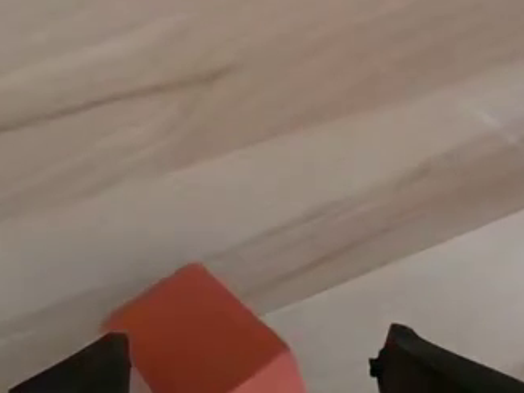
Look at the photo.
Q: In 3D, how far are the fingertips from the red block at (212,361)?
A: 0.010 metres away.
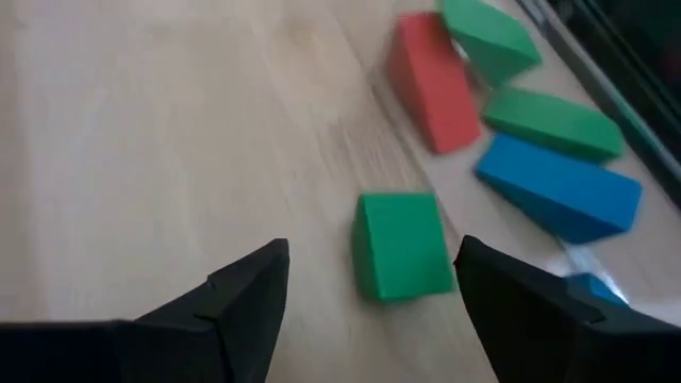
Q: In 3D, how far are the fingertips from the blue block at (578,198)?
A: 0.096 metres away.
